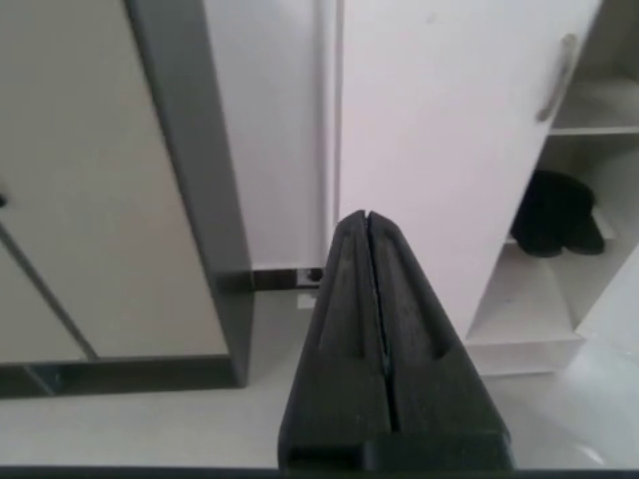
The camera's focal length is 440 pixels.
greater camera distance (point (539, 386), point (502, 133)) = point (539, 386)
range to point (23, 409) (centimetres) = 85.2
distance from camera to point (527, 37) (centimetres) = 40.1
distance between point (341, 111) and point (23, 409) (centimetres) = 85.7
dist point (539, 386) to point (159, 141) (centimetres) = 84.6
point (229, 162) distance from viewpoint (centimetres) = 77.5
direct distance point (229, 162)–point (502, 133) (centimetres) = 46.8
